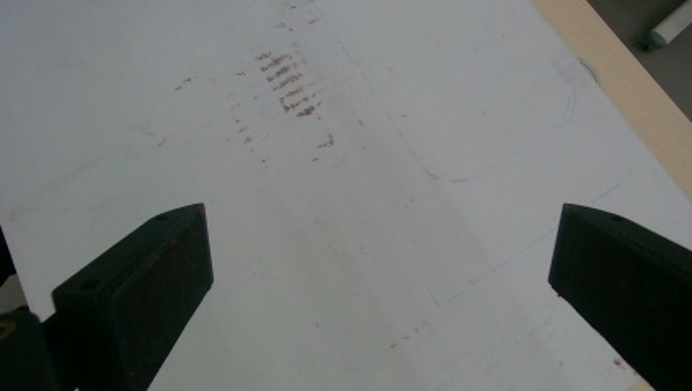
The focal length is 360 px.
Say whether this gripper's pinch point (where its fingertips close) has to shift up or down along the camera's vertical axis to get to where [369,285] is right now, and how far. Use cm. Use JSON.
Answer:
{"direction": "down", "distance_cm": 6.2}

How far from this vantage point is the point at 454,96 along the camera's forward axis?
1.056ft

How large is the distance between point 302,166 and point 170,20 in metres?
0.183

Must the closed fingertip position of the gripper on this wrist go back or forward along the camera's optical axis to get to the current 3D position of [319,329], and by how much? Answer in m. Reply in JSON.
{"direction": "forward", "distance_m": 0.142}

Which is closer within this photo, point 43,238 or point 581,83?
point 43,238

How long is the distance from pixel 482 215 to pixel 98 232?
296mm

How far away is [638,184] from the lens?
1.035ft

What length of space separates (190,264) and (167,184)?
0.723 feet

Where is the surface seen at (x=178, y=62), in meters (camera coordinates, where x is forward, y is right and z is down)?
(0.304, -0.144, -0.114)

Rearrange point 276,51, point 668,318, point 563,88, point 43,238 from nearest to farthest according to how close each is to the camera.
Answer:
point 668,318 → point 43,238 → point 276,51 → point 563,88

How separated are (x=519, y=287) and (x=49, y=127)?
15.40 inches

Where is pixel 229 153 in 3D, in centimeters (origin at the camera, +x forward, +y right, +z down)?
(28.6, -9.4, -3.3)

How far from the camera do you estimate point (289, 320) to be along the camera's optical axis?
0.836ft

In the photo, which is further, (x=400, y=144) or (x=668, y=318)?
(x=400, y=144)

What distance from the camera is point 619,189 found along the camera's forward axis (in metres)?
0.312

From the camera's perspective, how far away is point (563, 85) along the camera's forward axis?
33.8 cm

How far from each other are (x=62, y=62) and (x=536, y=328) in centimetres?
43.8

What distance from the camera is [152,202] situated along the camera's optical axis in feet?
0.883

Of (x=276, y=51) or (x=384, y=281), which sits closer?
(x=384, y=281)

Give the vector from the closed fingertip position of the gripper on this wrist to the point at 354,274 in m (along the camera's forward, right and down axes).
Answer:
(0.156, -0.002, 0.054)

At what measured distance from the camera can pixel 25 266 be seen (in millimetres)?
248

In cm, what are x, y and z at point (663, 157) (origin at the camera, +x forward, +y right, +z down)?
(34.6, 31.2, -3.7)

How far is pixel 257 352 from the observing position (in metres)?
0.247

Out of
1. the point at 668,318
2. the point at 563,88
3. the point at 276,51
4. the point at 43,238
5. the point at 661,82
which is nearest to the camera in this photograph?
the point at 668,318

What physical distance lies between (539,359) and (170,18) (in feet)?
1.364

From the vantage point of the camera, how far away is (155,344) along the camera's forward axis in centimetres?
6.8

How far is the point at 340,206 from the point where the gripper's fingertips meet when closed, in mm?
171
